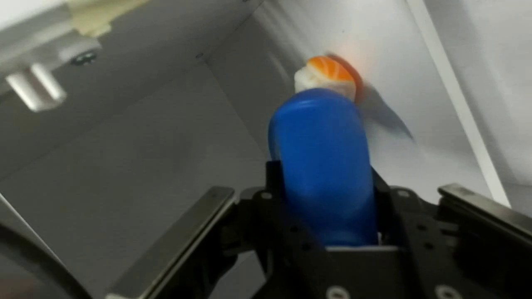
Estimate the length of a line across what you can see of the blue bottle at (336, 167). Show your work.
Real size ≈ 4.0 cm
Edges: (282, 176), (369, 163)
Apparent size = √((369 - 282)² + (176 - 163)²) = 88 px
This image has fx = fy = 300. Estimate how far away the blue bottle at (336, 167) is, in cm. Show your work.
Depth = focal length · real size / apparent size = 300 · 4.0 / 88 = 13.6 cm
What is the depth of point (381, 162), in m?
0.209
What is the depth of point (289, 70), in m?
0.236
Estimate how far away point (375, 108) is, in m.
0.185
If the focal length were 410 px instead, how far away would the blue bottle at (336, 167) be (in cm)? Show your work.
Depth = focal length · real size / apparent size = 410 · 4.0 / 88 = 18.6 cm
